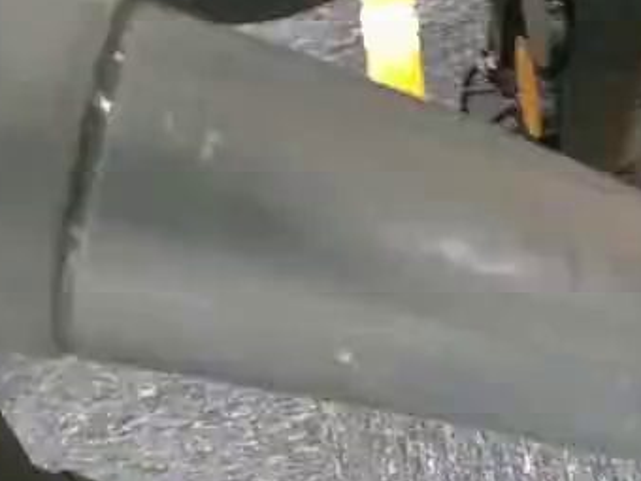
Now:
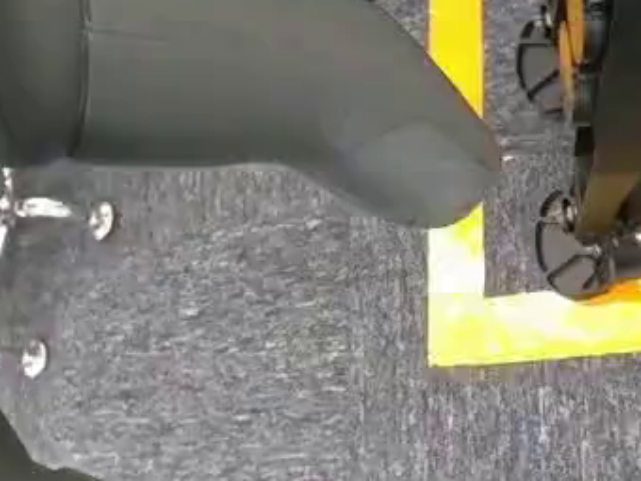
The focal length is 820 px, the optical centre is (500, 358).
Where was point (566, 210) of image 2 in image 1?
hidden
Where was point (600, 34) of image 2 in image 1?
[563, 35]
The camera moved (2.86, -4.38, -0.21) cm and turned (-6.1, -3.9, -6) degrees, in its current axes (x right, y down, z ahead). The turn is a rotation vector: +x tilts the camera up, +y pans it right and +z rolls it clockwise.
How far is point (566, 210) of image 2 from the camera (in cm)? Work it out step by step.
Same point in image 1: hidden, so can't triangulate
Depth by eye ≈ 61.2 cm
